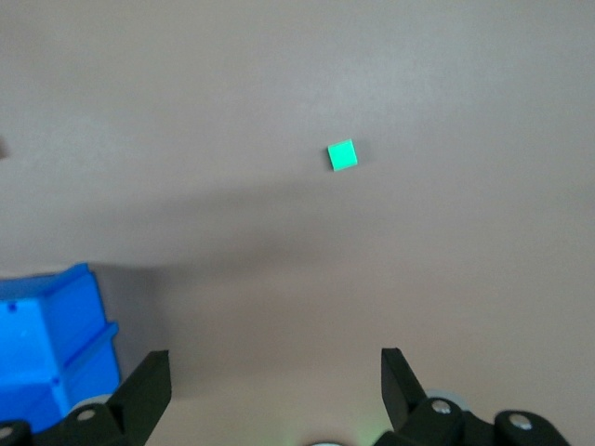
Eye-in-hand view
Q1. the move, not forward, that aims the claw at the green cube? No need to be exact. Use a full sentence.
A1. Centering the claw on the green cube means moving it 75 millimetres right and 121 millimetres up.

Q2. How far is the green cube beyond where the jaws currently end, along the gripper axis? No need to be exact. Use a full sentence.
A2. Measured along the approach axis, the fingertips are short of the green cube by 377 millimetres.

